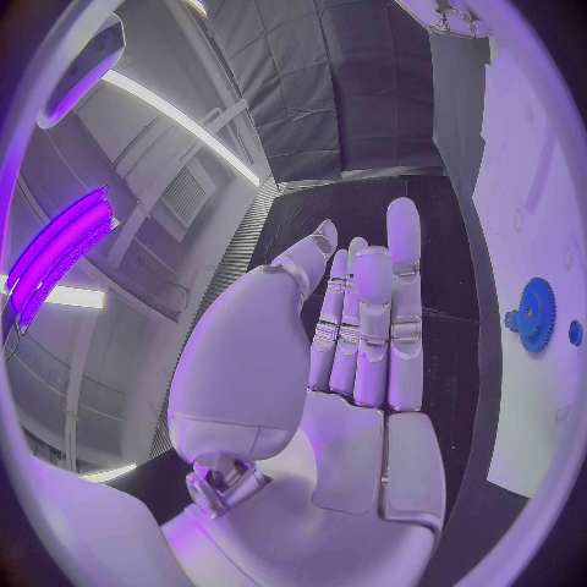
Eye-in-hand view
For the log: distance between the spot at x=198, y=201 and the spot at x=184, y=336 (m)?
Approx. 1.091 m.
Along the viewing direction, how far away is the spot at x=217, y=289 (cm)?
Approx. 120.1 cm.
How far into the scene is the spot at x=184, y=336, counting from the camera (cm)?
Approx. 123.3 cm.
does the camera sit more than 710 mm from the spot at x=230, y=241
Yes.
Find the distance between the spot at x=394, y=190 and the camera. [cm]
Approx. 97.3 cm.
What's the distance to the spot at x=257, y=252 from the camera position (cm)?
Approx. 115.9 cm.
